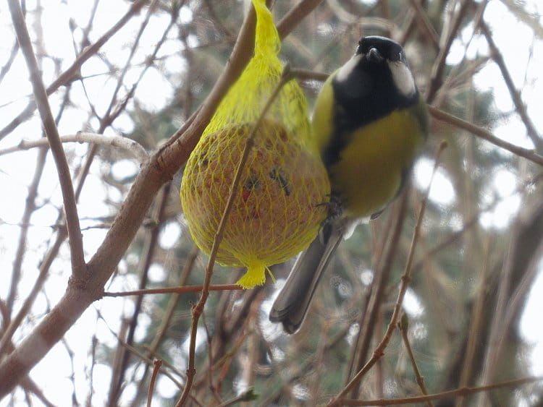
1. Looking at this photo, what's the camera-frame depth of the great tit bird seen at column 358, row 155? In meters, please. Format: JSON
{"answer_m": 0.390}
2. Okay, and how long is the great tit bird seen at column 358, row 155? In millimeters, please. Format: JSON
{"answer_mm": 128}
